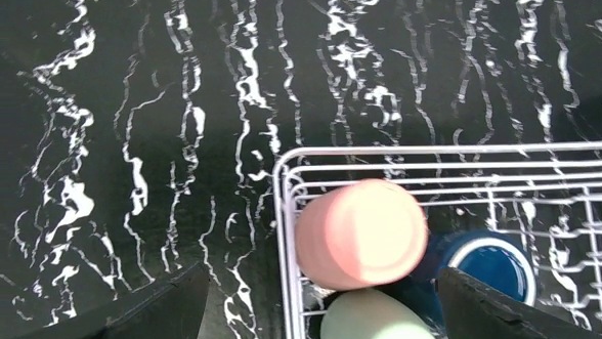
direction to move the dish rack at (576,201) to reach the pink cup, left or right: left
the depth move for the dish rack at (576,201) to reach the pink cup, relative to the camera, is closer
